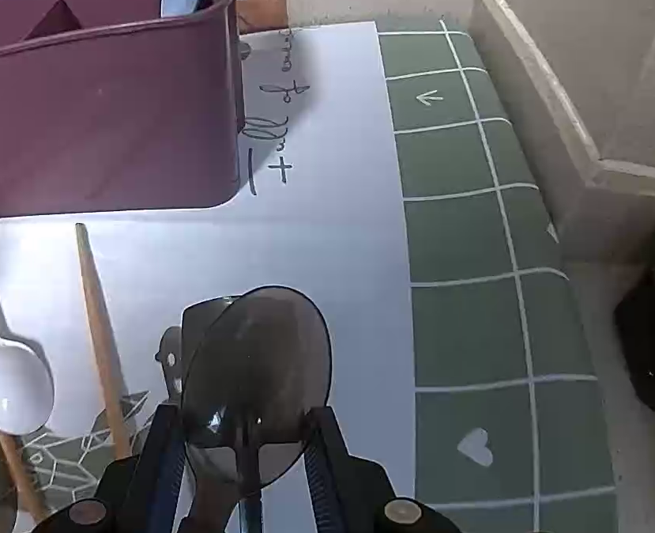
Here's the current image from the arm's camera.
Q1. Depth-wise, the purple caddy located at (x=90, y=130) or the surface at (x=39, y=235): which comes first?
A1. The purple caddy located at (x=90, y=130).

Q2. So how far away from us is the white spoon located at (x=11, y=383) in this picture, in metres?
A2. Around 0.172 m.

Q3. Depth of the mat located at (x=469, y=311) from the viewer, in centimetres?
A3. Around 20.4 cm.

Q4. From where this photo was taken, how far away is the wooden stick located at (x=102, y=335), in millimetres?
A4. Around 195 mm.

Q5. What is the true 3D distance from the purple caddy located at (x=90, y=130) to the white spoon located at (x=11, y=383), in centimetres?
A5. Around 11.7 cm.

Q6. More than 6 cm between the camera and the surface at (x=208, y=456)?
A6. Yes.

